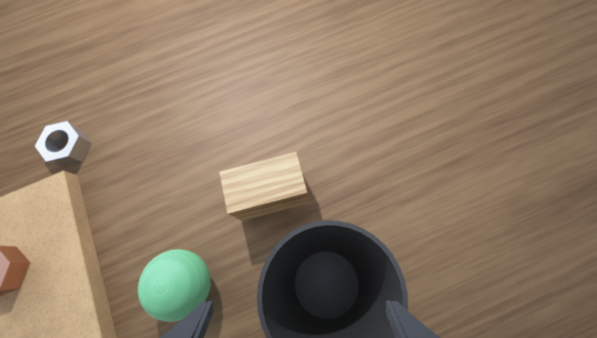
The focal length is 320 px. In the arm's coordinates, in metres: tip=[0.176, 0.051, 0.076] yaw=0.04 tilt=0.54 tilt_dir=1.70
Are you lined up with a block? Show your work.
Block: pixel (264, 187)
Going straight down, the gripper lands at: (306, 287)
Error right in the picture ~ -0.033 m
Error up in the picture ~ 0.081 m
Picture right, in the arm's axes = (cos(yaw), sin(yaw)) = (cos(0.04), sin(0.04)) = (0.999, 0.040)
Picture up, in the arm's axes = (-sin(yaw), cos(yaw)) = (-0.040, 0.999)
Move = error right * picture right + error up * picture up = -0.033 * (0.999, 0.040) + 0.081 * (-0.040, 0.999) = (-0.036, 0.080) m
New position = tip + move = (0.176, 0.051) + (-0.036, 0.080) = (0.140, 0.131) m
Length of the move = sqrt((-0.036)**2 + 0.080**2) = 0.088 m
Lined up (within 0.02 m)? 0.088 >= 0.02, so no
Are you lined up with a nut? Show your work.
Nut: pixel (55, 141)
Going straight down, the gripper lands at: (306, 287)
Error right in the picture ~ -0.261 m
Error up in the picture ~ 0.145 m
Picture right, in the arm's axes = (cos(yaw), sin(yaw)) = (cos(0.04), sin(0.04)) = (0.999, 0.040)
Picture up, in the arm's axes = (-sin(yaw), cos(yaw)) = (-0.040, 0.999)
Move = error right * picture right + error up * picture up = -0.261 * (0.999, 0.040) + 0.145 * (-0.040, 0.999) = (-0.267, 0.134) m
New position = tip + move = (0.176, 0.051) + (-0.267, 0.134) = (-0.091, 0.185) m
Length of the move = sqrt((-0.267)**2 + 0.134**2) = 0.299 m
Lined up (within 0.02 m)? 0.299 >= 0.02, so no
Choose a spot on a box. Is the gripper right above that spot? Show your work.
Box: pixel (55, 265)
Going straight down, the gripper lands at: (306, 287)
Error right in the picture ~ -0.224 m
Error up in the picture ~ 0.021 m
Picture right, in the arm's axes = (cos(yaw), sin(yaw)) = (cos(0.04), sin(0.04)) = (0.999, 0.040)
Picture up, in the arm's axes = (-sin(yaw), cos(yaw)) = (-0.040, 0.999)
Move = error right * picture right + error up * picture up = -0.224 * (0.999, 0.040) + 0.021 * (-0.040, 0.999) = (-0.225, 0.012) m
New position = tip + move = (0.176, 0.051) + (-0.225, 0.012) = (-0.049, 0.063) m
Length of the move = sqrt((-0.225)**2 + 0.012**2) = 0.225 m
Lined up (within 0.02 m)? 0.225 >= 0.02, so no
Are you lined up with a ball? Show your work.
Ball: pixel (174, 284)
Going straight down, the gripper lands at: (306, 287)
Error right in the picture ~ -0.099 m
Error up in the picture ~ 0.006 m
Picture right, in the arm's axes = (cos(yaw), sin(yaw)) = (cos(0.04), sin(0.04)) = (0.999, 0.040)
Picture up, in the arm's axes = (-sin(yaw), cos(yaw)) = (-0.040, 0.999)
Move = error right * picture right + error up * picture up = -0.099 * (0.999, 0.040) + 0.006 * (-0.040, 0.999) = (-0.099, 0.002) m
New position = tip + move = (0.176, 0.051) + (-0.099, 0.002) = (0.077, 0.053) m
Length of the move = sqrt((-0.099)**2 + 0.002**2) = 0.099 m
Lined up (within 0.02 m)? 0.099 >= 0.02, so no
